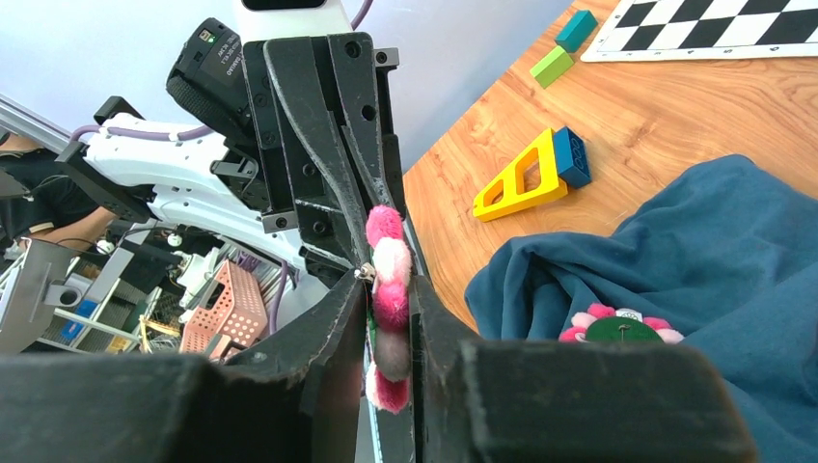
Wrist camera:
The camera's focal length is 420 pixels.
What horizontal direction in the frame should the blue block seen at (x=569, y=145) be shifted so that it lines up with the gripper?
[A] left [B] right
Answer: A
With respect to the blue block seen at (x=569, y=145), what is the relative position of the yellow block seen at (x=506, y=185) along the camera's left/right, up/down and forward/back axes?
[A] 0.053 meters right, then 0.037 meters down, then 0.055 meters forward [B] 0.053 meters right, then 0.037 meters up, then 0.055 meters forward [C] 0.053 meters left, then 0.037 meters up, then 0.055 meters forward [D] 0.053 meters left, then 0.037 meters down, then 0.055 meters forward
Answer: D
